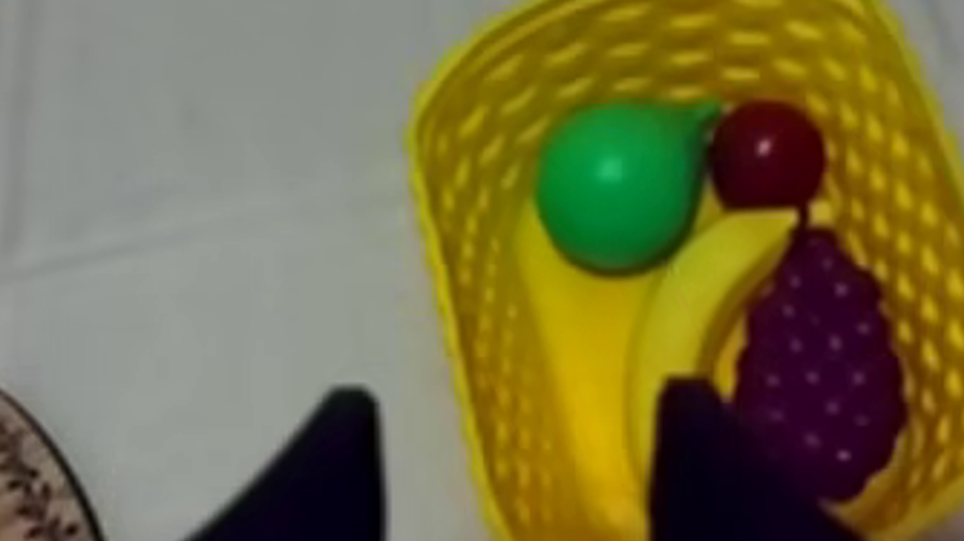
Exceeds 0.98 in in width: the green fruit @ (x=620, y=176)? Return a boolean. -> true
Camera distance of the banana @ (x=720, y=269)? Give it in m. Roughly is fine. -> 0.41 m
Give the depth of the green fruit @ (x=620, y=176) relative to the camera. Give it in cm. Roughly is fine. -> 41 cm
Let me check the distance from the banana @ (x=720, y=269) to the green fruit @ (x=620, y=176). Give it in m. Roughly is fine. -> 0.05 m
